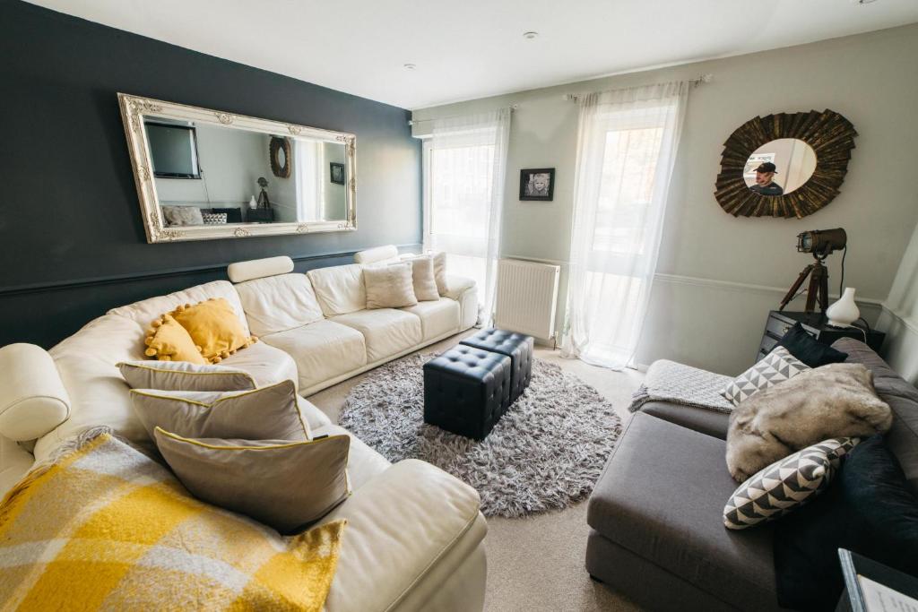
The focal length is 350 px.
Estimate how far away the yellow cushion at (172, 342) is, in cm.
198.5
